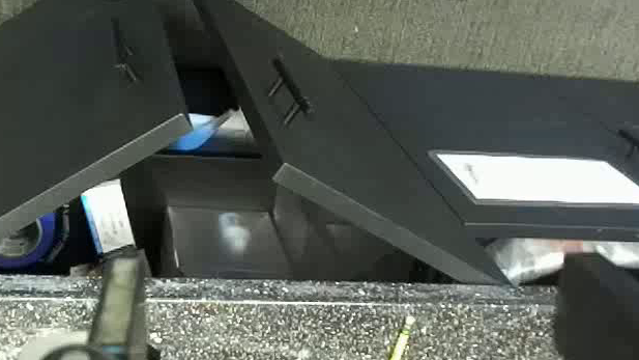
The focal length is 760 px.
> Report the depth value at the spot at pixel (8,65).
104.8 centimeters
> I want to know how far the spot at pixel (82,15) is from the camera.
106.5 centimeters
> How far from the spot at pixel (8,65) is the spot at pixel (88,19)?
13.9 centimeters
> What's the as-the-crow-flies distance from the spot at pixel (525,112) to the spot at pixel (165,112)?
90.0 centimeters
